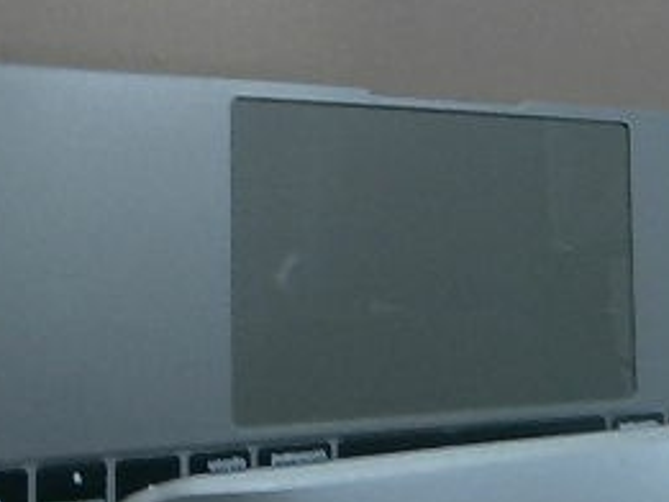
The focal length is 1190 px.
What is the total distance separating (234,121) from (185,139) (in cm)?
1.4

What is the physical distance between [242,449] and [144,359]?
35 mm

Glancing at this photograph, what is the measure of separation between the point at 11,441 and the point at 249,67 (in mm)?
115

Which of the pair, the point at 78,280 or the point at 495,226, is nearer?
the point at 78,280

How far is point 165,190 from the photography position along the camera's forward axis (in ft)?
0.974

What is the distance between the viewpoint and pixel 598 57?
380 millimetres

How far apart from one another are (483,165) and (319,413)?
0.087 metres

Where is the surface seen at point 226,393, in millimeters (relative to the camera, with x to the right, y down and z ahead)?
(-27, 36, 304)

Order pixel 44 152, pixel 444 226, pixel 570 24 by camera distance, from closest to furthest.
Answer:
pixel 44 152, pixel 444 226, pixel 570 24

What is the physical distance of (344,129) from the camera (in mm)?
323

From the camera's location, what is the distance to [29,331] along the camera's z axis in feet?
0.919

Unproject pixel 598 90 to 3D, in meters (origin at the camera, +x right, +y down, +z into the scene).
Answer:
(0.084, -0.051, 0.379)

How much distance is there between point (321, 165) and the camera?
31.9 centimetres

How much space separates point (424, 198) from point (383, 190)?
14 mm

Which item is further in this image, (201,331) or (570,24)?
(570,24)

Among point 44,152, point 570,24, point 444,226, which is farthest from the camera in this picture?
point 570,24

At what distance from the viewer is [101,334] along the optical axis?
28.8 cm

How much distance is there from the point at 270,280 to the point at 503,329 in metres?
0.077

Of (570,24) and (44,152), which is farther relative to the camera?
(570,24)

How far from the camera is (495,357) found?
0.346 meters

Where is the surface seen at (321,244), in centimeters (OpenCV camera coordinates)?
(-0.3, -0.2, 31.9)

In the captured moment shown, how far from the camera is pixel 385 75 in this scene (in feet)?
1.115

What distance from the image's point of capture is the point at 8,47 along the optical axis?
0.285m
